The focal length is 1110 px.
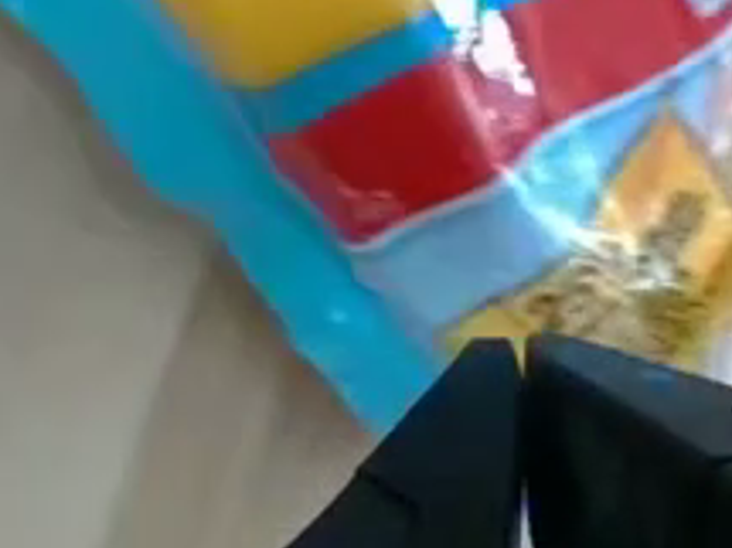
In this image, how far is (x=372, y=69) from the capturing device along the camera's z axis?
110 millimetres

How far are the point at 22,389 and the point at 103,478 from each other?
0.015 m

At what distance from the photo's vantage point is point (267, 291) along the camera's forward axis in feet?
0.420

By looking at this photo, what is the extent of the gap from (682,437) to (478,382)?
0.025 m

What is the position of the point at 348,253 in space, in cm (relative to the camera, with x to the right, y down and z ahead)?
(-0.2, -0.2, 12.1)

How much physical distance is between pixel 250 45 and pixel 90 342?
0.129ft

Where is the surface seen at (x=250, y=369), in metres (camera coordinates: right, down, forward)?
(-0.014, 0.012, 0.138)

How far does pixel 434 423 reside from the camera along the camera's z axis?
84 millimetres

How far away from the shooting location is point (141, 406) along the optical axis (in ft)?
0.425

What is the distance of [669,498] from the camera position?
6.9cm

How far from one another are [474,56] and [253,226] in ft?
0.100

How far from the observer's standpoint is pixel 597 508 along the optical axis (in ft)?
0.265

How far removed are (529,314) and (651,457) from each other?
0.053 metres

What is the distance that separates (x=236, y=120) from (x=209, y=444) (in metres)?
0.042

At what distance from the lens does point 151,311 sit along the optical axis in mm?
129

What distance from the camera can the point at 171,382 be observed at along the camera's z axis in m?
0.132

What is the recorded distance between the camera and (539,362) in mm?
98

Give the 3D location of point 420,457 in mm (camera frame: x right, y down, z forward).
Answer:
(4, 13, 77)
